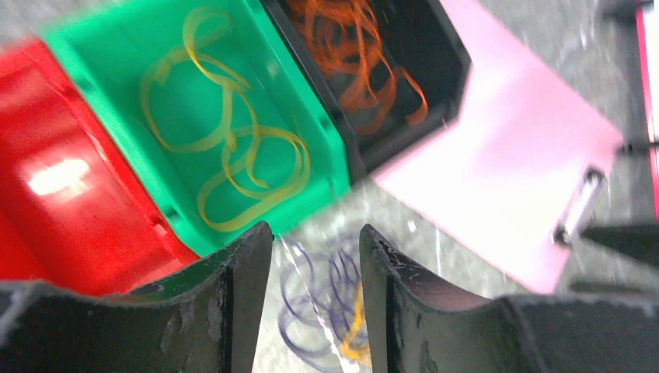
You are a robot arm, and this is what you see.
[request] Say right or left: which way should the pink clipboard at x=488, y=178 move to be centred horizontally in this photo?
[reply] left
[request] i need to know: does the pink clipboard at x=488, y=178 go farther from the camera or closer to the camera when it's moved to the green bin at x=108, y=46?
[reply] closer
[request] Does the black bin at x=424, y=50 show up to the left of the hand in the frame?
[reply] nope
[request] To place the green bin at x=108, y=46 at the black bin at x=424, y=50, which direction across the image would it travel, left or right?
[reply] right
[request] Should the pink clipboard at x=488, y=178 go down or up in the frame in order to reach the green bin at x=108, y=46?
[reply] up
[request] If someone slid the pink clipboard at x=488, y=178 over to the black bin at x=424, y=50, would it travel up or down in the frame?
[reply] up
